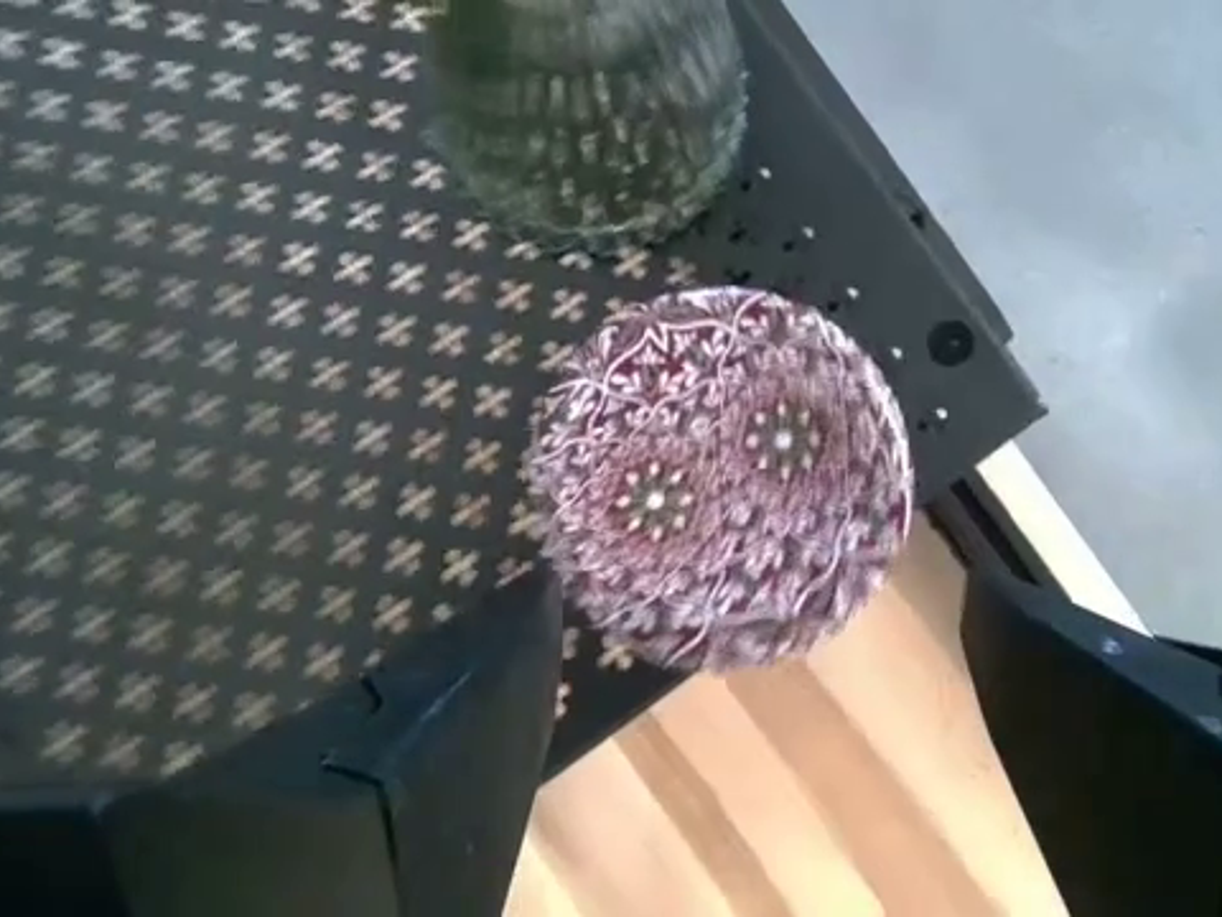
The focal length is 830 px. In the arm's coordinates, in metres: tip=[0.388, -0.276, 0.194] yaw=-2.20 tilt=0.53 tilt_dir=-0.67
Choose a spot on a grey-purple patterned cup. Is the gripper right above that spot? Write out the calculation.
Grey-purple patterned cup: at (724, 480)
Spot straight below the gripper: (764, 601)
Error right in the picture ≈ -0.006 m
Error up in the picture ≈ 0.019 m
Picture right, in the arm's axes = (cos(yaw), sin(yaw)) = (cos(-2.20), sin(-2.20)) = (-0.589, -0.808)
Picture up, in the arm's axes = (-sin(yaw), cos(yaw)) = (0.808, -0.589)
Move = error right × picture right + error up × picture up = -0.006 × (-0.589, -0.808) + 0.019 × (0.808, -0.589) = (0.019, -0.006) m
New position = tip + move = (0.388, -0.276) + (0.019, -0.006) = (0.407, -0.282) m
Distance to move = √(0.019² + (-0.006)²) = 0.01992 m
Lined up (within 0.02 m)? 0.01992 < 0.02, so yes
